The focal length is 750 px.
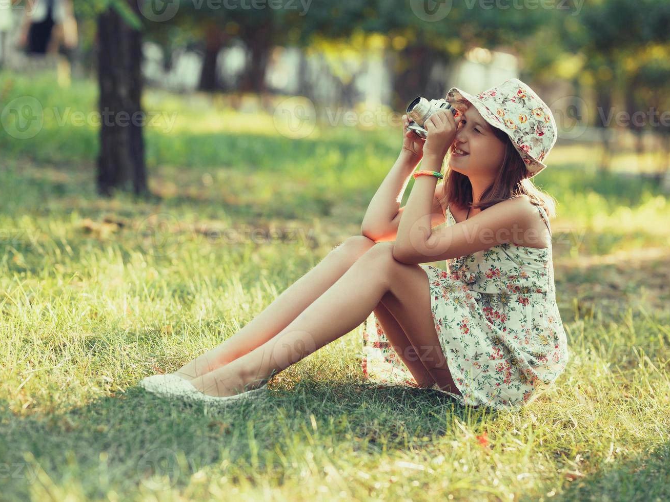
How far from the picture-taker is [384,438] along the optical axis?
228 centimetres

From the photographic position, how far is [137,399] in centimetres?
233

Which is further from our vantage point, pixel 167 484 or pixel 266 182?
pixel 266 182

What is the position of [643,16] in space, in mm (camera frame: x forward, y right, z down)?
(9526, 3916, -2981)

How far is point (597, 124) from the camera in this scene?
2562cm

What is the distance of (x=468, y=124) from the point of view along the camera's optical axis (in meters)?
2.50

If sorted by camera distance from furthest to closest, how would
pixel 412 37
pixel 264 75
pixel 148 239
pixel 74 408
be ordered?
pixel 264 75, pixel 412 37, pixel 148 239, pixel 74 408

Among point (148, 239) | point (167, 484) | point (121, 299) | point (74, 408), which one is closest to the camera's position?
point (167, 484)

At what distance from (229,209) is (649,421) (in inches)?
155

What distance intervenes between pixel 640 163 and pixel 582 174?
50.4 inches

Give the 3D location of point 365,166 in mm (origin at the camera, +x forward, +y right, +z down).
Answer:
(7963, 322, -904)

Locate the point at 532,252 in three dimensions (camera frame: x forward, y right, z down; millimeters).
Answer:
(2526, 668, 4)

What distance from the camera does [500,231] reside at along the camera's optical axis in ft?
8.03

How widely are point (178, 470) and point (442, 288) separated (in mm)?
1023

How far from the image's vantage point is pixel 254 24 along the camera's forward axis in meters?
15.4

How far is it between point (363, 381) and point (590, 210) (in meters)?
4.74

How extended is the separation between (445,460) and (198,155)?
6539 mm

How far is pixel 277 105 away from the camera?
1835cm

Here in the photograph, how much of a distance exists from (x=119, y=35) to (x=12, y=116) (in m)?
2.35

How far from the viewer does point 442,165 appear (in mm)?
2682

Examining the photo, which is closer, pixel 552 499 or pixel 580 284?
pixel 552 499

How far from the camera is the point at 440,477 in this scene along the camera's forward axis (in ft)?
6.82

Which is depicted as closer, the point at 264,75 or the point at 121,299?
the point at 121,299
